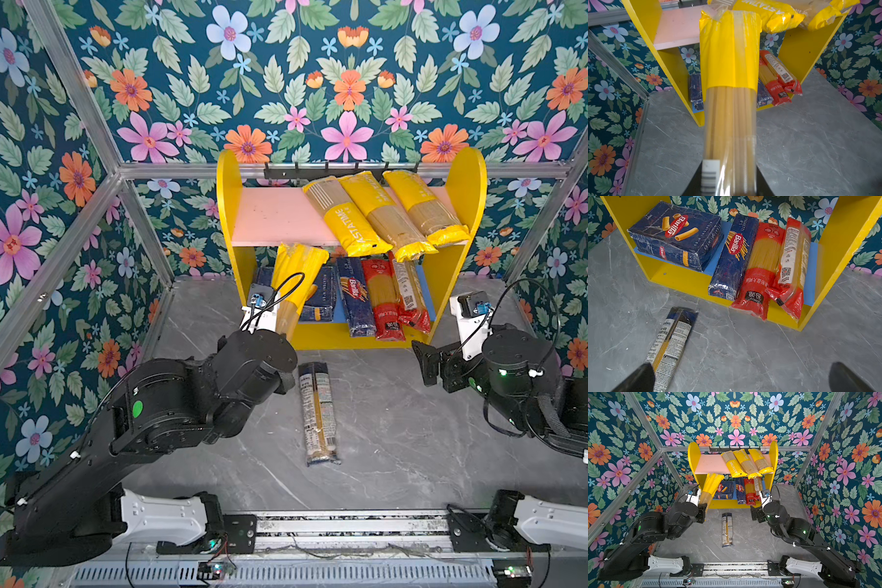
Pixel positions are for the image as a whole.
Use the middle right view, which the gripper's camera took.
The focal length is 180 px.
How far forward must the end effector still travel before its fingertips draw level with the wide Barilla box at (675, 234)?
Approximately 36.7 centimetres.
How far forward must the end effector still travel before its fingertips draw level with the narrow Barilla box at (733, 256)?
Approximately 32.8 centimetres.
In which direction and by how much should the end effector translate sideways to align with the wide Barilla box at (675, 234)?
Left by 15.5 centimetres.
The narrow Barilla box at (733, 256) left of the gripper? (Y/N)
Y.
